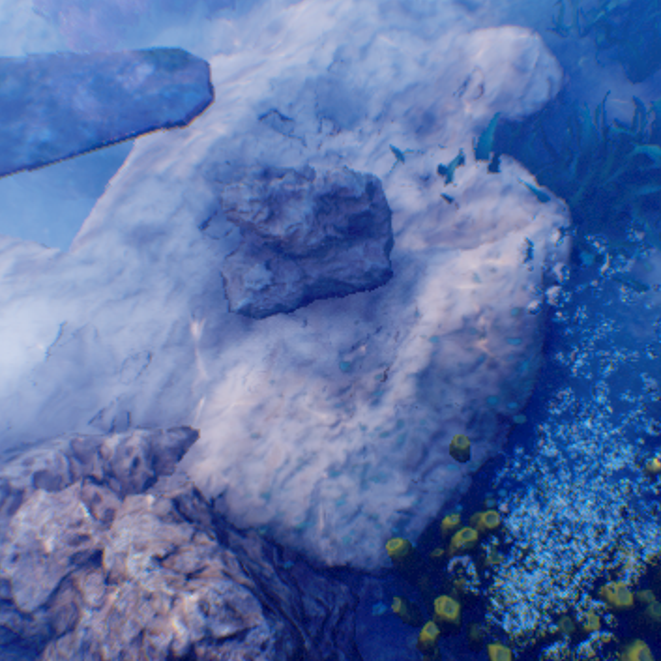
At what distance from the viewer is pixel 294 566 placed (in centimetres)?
409

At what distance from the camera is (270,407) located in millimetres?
4630

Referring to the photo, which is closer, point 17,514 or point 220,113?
point 17,514

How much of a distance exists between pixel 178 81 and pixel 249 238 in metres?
1.47

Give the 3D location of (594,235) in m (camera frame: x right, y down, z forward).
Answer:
(2.73, -0.98, 6.14)

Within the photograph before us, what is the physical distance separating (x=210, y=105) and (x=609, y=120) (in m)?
4.62

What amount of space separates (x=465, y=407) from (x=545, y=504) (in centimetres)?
100

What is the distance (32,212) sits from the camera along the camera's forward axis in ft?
45.2

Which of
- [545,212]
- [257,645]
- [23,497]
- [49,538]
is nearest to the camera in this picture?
[257,645]

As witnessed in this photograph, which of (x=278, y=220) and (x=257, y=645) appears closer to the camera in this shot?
(x=257, y=645)

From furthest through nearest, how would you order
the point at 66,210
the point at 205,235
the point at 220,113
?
the point at 66,210
the point at 220,113
the point at 205,235

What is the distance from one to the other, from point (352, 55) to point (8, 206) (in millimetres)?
9338

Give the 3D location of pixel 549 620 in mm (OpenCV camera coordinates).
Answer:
(1514, 2006, 4044)

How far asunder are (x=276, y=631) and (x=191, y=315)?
325cm

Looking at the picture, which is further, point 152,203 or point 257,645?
point 152,203

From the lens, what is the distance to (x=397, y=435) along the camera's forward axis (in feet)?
14.3

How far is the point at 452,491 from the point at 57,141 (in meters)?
4.22

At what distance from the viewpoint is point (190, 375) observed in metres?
5.17

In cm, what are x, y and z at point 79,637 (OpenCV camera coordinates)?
(-137, 168, 327)

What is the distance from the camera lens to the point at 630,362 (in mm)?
5239

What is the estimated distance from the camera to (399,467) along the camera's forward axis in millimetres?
4254

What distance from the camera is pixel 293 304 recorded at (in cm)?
513

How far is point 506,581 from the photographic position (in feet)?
11.8
